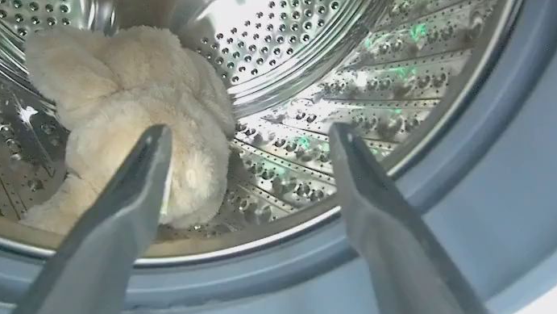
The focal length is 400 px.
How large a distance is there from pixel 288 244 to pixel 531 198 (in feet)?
0.417

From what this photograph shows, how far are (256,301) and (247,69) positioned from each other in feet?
1.114

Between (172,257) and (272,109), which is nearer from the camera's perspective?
(172,257)

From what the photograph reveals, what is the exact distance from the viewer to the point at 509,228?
0.531 ft

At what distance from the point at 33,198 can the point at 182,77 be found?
159 millimetres

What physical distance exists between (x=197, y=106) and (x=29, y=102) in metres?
0.139

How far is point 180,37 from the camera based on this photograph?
1.479 feet

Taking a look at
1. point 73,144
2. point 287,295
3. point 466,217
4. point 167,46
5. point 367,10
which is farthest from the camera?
point 367,10

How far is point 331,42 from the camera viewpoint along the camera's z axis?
50.1 cm

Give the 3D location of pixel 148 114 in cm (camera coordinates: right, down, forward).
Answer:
(-10.1, -3.2, 29.6)

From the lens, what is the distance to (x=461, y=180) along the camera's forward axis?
0.184 meters

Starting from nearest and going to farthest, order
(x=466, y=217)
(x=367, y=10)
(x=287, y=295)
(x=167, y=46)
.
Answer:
(x=466, y=217)
(x=287, y=295)
(x=167, y=46)
(x=367, y=10)

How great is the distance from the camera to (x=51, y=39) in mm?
338

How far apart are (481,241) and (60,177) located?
0.924 ft

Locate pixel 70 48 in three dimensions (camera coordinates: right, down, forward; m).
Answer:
(-0.190, -0.097, 0.337)

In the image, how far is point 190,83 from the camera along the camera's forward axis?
0.369 metres

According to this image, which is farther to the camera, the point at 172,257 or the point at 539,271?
the point at 172,257

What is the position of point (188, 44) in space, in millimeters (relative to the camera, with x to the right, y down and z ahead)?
(-111, -135, 459)

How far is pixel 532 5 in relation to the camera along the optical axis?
0.477ft

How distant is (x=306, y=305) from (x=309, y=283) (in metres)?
0.011

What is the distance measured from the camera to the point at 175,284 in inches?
8.91

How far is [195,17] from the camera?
1.467 feet

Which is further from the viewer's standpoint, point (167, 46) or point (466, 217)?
point (167, 46)
